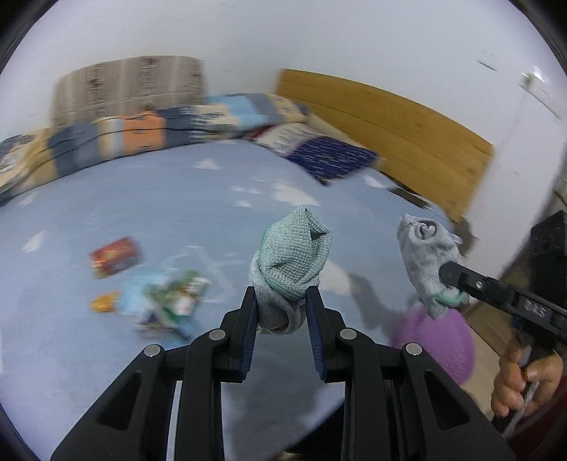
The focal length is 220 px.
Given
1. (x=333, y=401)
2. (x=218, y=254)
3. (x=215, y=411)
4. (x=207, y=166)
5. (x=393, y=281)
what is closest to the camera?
(x=215, y=411)

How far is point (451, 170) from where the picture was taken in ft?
2.260

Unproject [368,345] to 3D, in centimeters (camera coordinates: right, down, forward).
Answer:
(3.1, 3.9, 6.7)

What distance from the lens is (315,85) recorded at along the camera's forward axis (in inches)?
41.13

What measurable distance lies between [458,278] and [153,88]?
1.149 meters

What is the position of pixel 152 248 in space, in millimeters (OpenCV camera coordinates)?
(-240, 21, 350)

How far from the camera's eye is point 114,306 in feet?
0.784

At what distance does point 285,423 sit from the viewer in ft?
0.637

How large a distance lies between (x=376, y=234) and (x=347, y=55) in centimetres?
107.0

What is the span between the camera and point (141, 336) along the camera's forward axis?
8.94 inches

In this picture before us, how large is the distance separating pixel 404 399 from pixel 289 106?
1.143m

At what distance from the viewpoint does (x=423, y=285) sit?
0.137 metres

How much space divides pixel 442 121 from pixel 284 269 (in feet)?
3.301

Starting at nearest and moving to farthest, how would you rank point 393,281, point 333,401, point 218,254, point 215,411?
point 215,411 < point 333,401 < point 218,254 < point 393,281

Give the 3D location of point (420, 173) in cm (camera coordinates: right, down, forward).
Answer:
(60.7, -28.0, 79.8)

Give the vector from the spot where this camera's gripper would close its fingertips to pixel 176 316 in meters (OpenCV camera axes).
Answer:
(-0.147, 0.075, 0.131)

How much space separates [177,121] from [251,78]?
73.1 cm

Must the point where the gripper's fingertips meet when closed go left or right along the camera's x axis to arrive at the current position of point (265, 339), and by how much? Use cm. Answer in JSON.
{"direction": "left", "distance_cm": 2.3}

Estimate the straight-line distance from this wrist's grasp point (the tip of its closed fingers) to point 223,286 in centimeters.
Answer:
22.3

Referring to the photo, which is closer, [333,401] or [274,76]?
[333,401]

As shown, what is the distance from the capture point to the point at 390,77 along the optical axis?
764 mm

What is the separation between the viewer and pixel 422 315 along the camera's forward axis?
0.359 metres

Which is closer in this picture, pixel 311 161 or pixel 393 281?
pixel 393 281

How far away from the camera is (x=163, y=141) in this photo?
0.692 metres

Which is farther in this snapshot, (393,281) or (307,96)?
(307,96)

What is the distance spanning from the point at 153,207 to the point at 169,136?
436 millimetres

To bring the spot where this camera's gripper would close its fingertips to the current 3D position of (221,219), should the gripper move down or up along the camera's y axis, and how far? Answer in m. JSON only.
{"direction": "up", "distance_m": 0.073}
